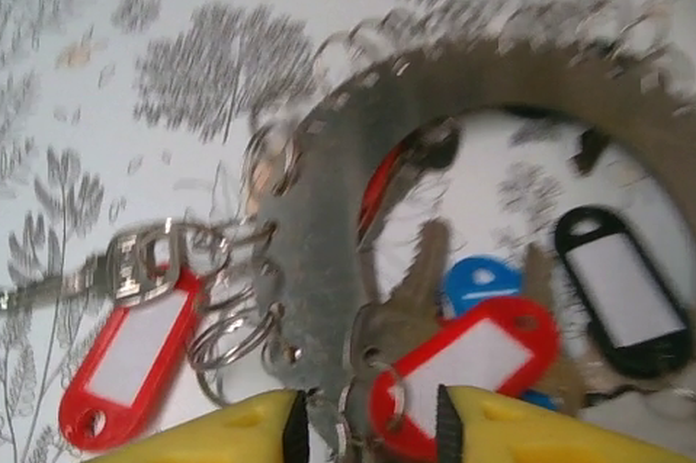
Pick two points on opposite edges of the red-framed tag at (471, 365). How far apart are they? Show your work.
Real size ≈ 4.9 cm
Edges: (377, 437), (546, 310)
Apparent size = sqrt((546 - 377)^2 + (437 - 310)^2) = 211 px
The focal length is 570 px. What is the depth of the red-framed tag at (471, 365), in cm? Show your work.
Distance = focal length * real size / apparent size = 570 * 4.9 / 211 = 13.2 cm
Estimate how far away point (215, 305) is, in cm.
15.0
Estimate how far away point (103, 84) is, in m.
0.188
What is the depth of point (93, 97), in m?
0.185
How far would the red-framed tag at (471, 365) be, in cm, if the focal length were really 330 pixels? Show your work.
Distance = focal length * real size / apparent size = 330 * 4.9 / 211 = 7.7 cm
